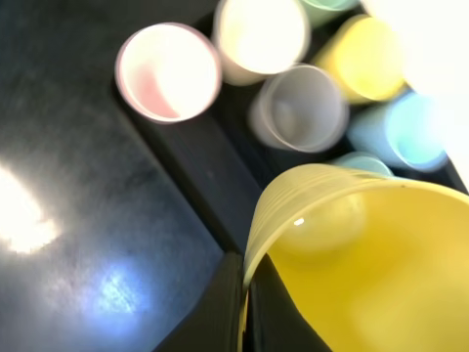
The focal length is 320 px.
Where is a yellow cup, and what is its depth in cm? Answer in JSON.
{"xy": [360, 57], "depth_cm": 28.1}
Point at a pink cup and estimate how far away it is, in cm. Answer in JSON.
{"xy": [169, 78], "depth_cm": 25.9}
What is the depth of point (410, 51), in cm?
30.0
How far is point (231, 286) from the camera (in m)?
0.075
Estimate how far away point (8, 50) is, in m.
0.285
